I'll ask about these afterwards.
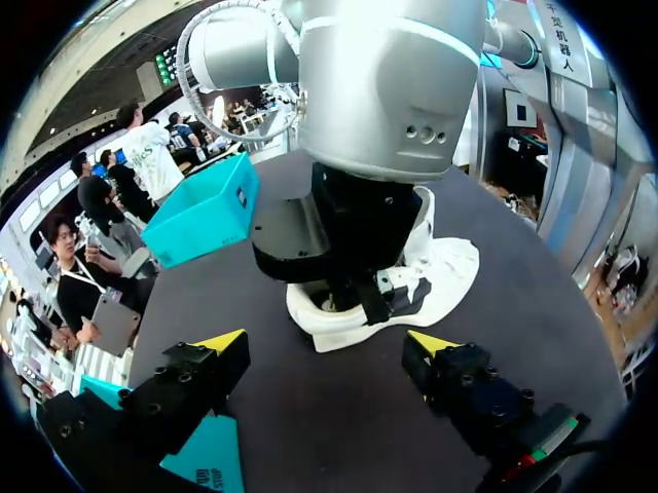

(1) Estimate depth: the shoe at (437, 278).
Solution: 25.1cm.
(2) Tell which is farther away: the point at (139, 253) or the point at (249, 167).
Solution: The point at (139, 253).
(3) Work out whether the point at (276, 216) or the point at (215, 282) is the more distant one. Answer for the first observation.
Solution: The point at (215, 282).
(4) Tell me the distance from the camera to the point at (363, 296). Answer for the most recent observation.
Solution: 16.6cm.
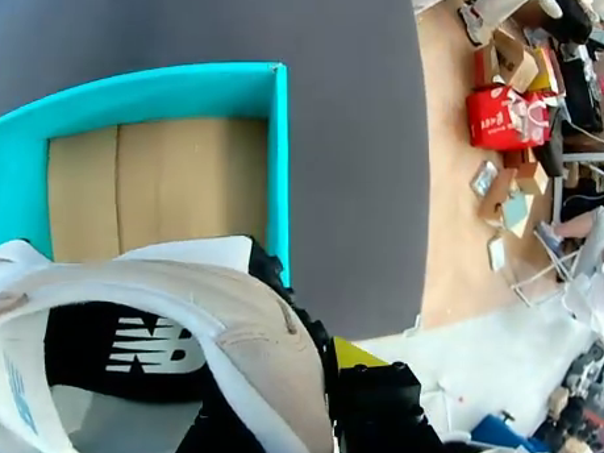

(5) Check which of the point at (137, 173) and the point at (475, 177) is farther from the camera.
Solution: The point at (475, 177).
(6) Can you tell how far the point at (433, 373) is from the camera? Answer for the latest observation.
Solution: 137.2cm.
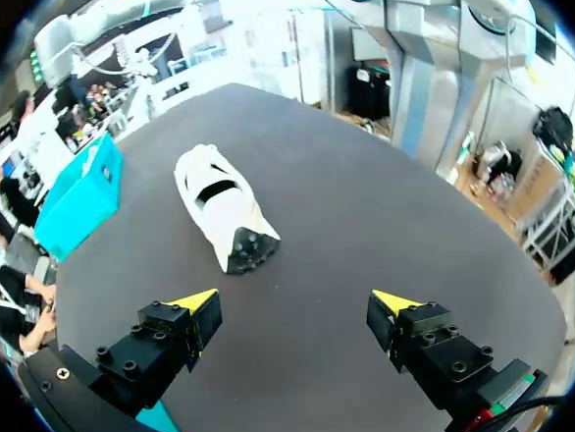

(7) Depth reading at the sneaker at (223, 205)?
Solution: 22.3cm.
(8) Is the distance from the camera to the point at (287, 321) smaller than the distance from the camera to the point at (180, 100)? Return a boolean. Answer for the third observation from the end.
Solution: True
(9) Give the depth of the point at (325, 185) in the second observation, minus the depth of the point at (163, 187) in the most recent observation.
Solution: -6.2cm.
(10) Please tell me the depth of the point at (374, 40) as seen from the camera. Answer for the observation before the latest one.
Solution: 35.1cm.
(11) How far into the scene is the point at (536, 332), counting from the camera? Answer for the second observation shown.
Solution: 155.6cm.
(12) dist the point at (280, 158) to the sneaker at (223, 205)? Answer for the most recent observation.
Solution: 24.4cm.
